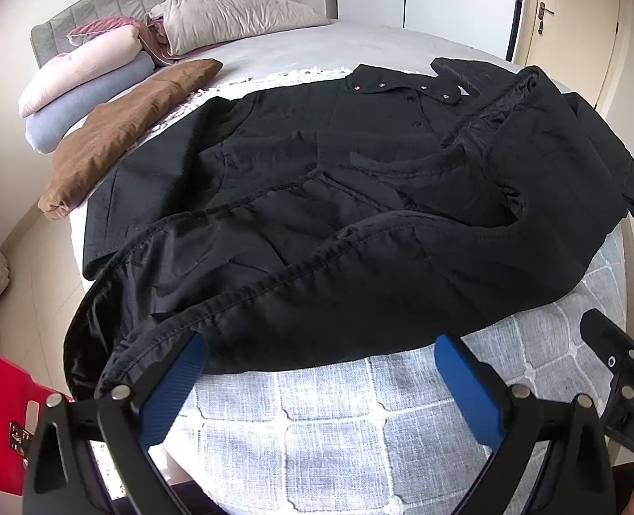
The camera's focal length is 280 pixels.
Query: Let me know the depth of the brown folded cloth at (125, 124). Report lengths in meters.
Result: 0.453 m
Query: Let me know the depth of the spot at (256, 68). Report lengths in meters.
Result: 0.688 m
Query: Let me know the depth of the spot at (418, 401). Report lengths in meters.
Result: 0.183 m
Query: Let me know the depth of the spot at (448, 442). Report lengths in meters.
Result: 0.158 m
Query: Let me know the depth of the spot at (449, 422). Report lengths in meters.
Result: 0.168 m
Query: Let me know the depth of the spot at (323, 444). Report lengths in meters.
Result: 0.170 m
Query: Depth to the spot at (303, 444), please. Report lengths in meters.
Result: 0.170 m
